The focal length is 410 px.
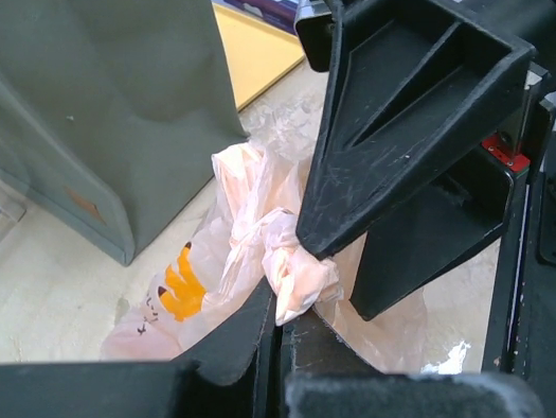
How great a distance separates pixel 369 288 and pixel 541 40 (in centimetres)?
12.4

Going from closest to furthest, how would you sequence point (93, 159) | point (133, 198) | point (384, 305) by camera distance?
point (384, 305)
point (93, 159)
point (133, 198)

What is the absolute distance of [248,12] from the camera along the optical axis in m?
0.71

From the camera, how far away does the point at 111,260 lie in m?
0.44

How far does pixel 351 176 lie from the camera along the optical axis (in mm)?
126

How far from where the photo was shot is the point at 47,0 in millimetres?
294

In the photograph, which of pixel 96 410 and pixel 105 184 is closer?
pixel 96 410

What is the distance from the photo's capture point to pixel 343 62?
0.467 ft

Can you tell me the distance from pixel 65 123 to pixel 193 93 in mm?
138

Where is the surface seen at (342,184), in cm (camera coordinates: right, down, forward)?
(2.0, -0.8, 12.6)

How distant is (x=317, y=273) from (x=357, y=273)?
8.4 cm

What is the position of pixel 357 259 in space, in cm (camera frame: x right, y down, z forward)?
(3.8, 2.4, 19.3)

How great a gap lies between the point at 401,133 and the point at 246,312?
0.07m

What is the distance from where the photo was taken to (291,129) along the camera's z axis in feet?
1.77

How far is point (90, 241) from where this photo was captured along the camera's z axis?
453 millimetres

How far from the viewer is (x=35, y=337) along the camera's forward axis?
0.40 m

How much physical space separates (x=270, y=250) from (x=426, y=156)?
0.05 m

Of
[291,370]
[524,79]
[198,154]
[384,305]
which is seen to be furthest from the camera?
[198,154]

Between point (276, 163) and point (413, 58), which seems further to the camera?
point (276, 163)

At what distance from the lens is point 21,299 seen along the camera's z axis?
420 millimetres

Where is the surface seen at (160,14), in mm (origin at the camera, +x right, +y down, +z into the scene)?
(-98, -162, 353)

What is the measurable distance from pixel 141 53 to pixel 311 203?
12.00 inches

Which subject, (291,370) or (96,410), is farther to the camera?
(291,370)
